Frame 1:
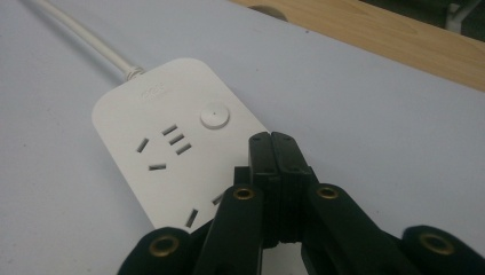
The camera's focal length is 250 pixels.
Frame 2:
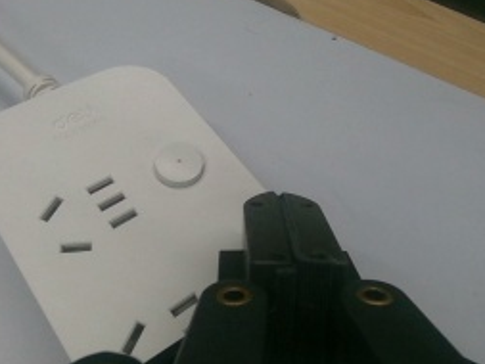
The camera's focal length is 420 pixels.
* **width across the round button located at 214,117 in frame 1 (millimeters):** 14
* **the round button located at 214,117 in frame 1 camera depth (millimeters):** 123
